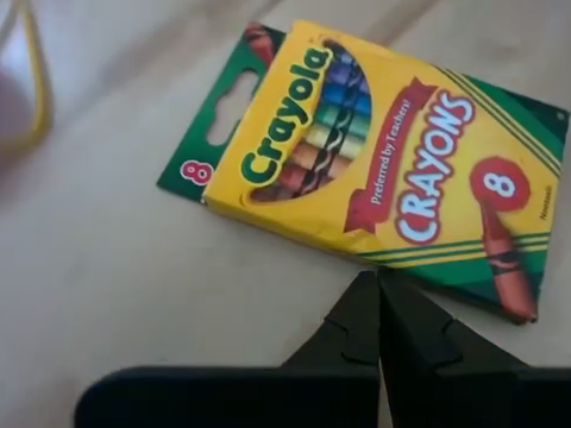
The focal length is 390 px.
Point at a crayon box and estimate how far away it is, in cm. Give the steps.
Position in the image: (388, 159)
Edge pixels: (210, 94), (552, 220)
Size in the image = sqrt((552 - 210)**2 + (220 - 94)**2) = 364 px
Actual size ~ 11.0 cm
Distance from the camera = focal length * actual size / size in the image = 390 * 11.0 / 364 = 11.8 cm
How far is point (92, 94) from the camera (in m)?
0.121
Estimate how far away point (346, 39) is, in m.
0.125
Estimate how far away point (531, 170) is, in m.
0.114
